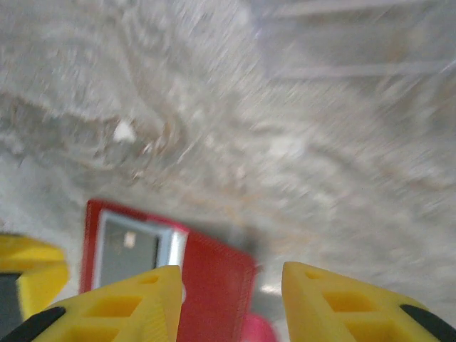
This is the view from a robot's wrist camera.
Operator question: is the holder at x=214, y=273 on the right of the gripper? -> nope
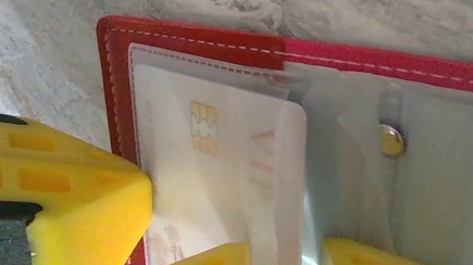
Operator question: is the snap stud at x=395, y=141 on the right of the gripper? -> yep
